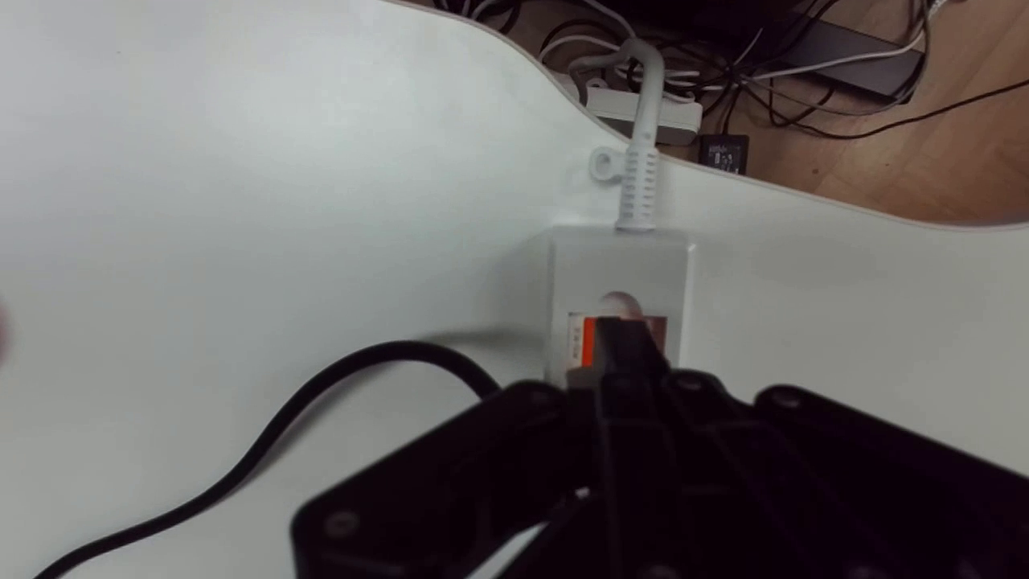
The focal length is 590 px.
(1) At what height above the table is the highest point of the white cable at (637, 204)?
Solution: 2.3 centimeters
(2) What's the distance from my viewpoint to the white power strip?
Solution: 88.7 centimeters
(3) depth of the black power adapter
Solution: 92.6 centimeters
